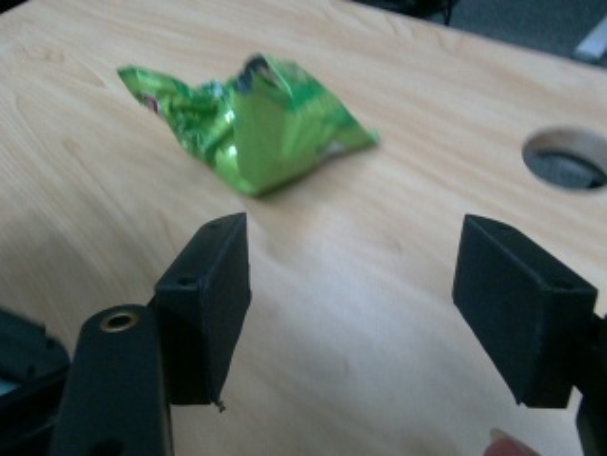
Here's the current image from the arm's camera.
depth of the green wrapper at column 253, row 118:
186 millimeters
camera proximity the spot at column 247, row 363 vs the spot at column 370, row 50:
the spot at column 247, row 363
distance from camera to the spot at column 522, row 107:
249 millimeters
proximity winner the spot at column 391, row 76 vs the spot at column 126, row 289:
the spot at column 126, row 289
nearest to cam (the spot at column 573, row 308|the spot at column 260, row 430):
the spot at column 573, row 308
